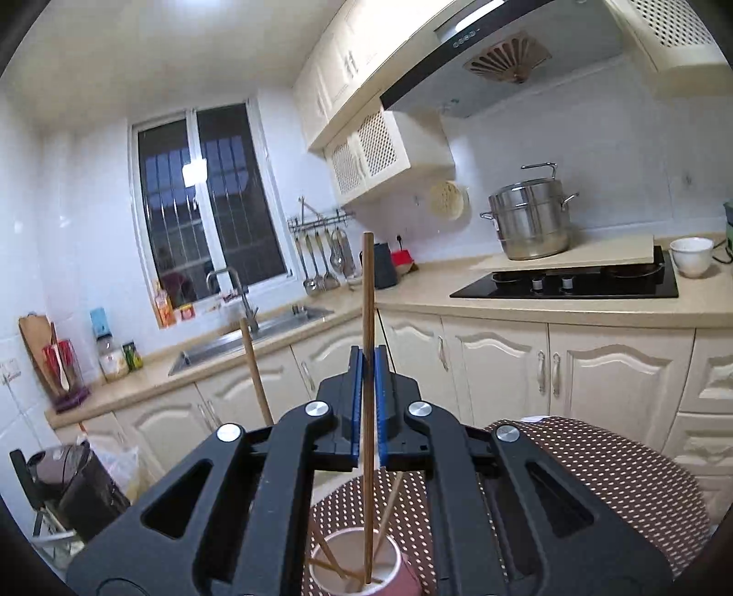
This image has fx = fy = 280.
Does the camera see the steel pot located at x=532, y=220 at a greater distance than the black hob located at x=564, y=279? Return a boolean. true
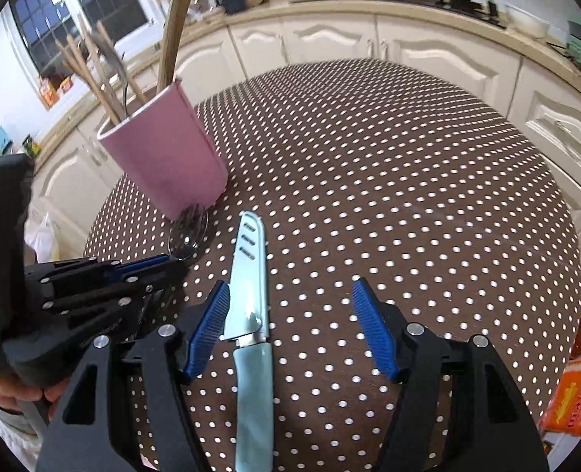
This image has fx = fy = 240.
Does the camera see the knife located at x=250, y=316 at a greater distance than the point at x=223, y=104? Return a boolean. false
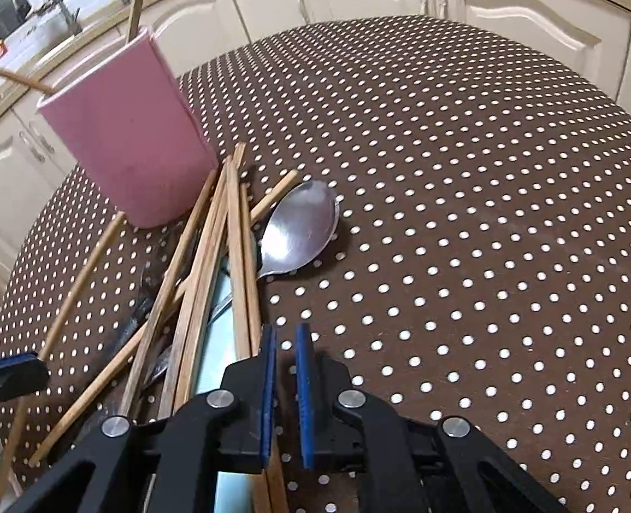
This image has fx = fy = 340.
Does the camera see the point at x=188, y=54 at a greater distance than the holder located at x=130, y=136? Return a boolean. true
